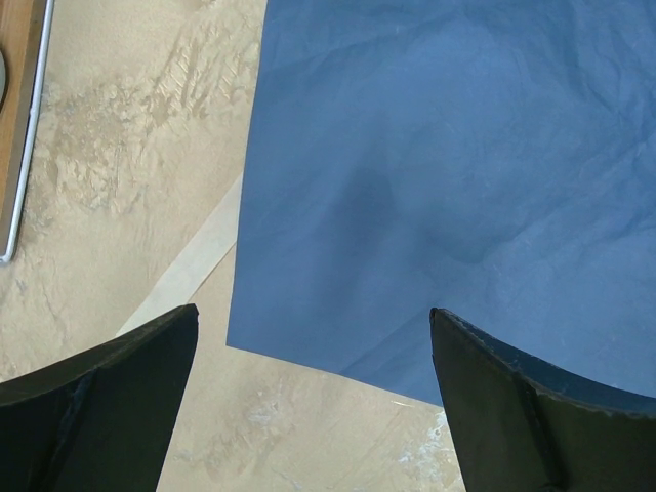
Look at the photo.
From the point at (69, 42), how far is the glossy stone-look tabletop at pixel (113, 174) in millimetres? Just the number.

89

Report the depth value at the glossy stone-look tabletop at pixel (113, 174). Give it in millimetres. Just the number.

271

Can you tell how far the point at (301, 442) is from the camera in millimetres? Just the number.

282

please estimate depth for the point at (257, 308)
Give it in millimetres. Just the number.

269

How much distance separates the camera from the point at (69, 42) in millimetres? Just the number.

261

